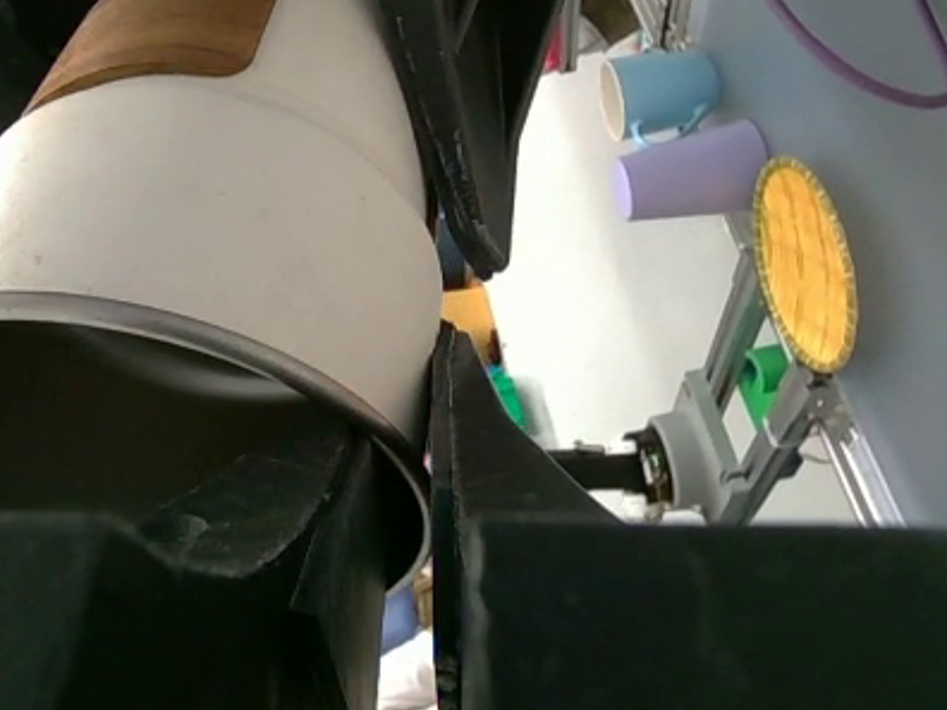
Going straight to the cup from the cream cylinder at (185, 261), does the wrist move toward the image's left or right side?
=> right
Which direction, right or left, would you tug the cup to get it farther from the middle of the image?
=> right
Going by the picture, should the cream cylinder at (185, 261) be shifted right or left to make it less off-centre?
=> right
